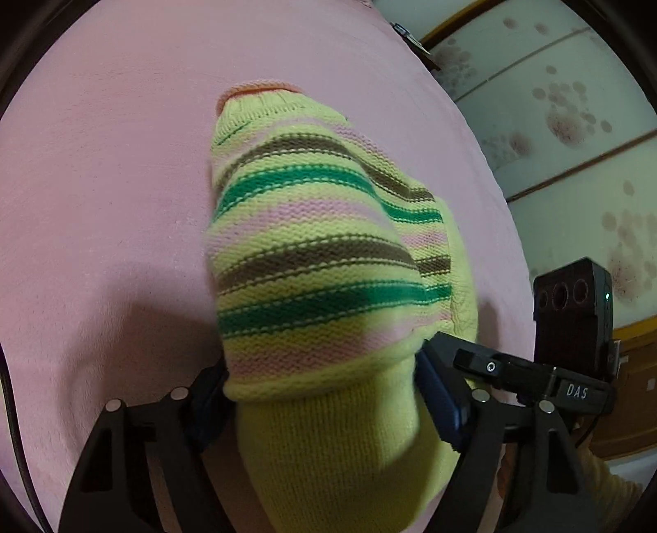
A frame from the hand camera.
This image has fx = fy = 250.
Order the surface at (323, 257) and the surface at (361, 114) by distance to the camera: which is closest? the surface at (323, 257)
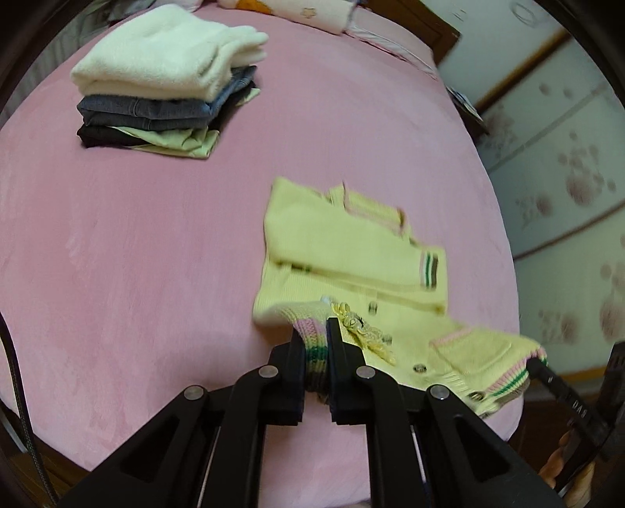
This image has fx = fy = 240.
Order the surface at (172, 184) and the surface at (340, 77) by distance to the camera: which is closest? the surface at (172, 184)
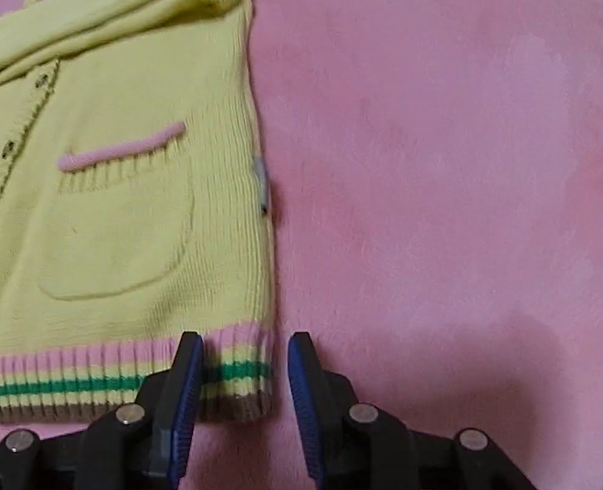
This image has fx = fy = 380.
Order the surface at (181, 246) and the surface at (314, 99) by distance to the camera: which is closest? the surface at (181, 246)
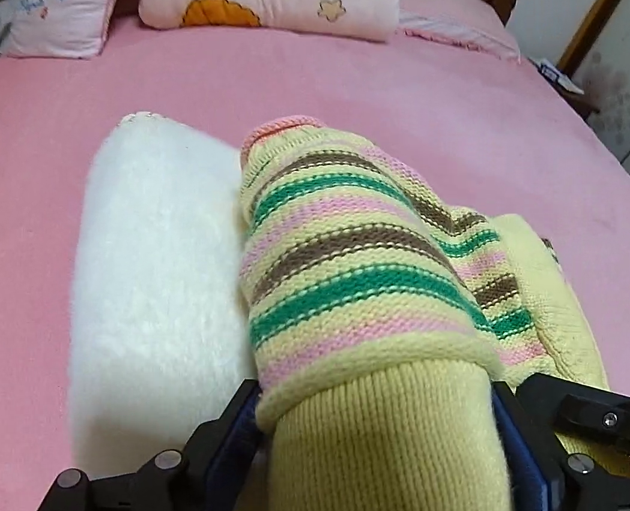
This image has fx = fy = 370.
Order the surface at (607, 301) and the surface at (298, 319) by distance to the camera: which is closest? the surface at (298, 319)
